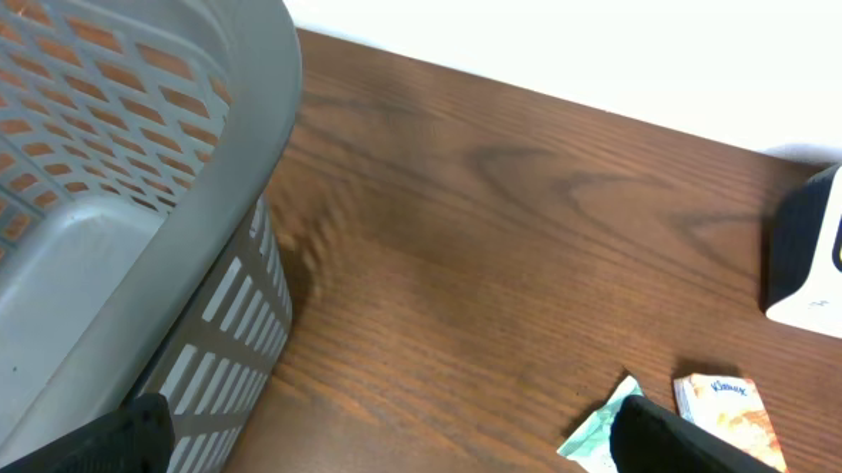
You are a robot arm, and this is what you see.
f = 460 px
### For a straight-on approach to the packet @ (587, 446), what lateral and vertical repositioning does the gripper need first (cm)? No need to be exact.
Right: 15 cm, down: 21 cm

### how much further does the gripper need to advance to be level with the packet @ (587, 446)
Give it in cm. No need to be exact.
18 cm

